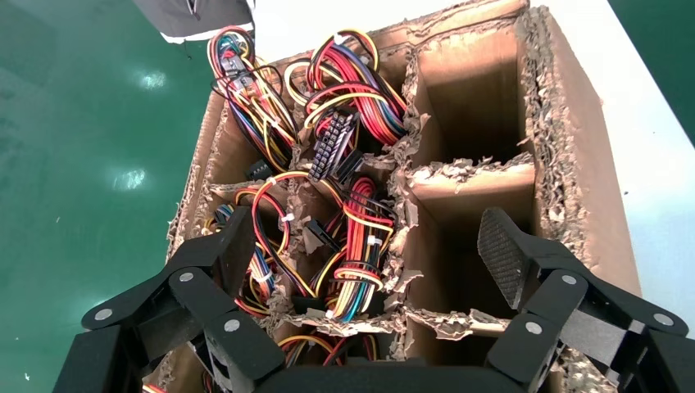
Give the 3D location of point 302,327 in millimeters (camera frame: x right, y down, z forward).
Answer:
(-31, 87, 241)

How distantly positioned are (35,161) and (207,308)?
8.282 feet

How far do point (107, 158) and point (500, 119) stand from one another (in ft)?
6.673

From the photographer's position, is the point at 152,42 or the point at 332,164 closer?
the point at 332,164

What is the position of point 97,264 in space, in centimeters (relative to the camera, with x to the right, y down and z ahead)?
(-113.9, 29.2, 160.6)

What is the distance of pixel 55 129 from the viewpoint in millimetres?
2003

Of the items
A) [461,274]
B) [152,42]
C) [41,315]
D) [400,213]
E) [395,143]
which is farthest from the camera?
[152,42]

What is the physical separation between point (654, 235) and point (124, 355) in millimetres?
491

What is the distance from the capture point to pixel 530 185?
8.59 inches

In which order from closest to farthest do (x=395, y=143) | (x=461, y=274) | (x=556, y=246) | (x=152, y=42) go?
(x=556, y=246) < (x=395, y=143) < (x=461, y=274) < (x=152, y=42)

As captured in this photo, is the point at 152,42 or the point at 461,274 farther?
the point at 152,42

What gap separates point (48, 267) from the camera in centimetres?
167.4

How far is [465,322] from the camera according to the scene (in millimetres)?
184

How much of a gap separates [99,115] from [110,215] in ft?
2.160

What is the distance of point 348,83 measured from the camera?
0.211 m

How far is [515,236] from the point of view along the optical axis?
130 millimetres

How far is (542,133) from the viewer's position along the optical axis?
192mm

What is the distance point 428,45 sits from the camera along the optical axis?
25.0 centimetres

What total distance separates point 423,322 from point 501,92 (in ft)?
0.639

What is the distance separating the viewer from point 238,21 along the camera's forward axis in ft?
4.449

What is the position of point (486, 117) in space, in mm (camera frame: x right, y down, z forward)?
(124, -74, 319)

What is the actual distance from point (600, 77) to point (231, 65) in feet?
1.543
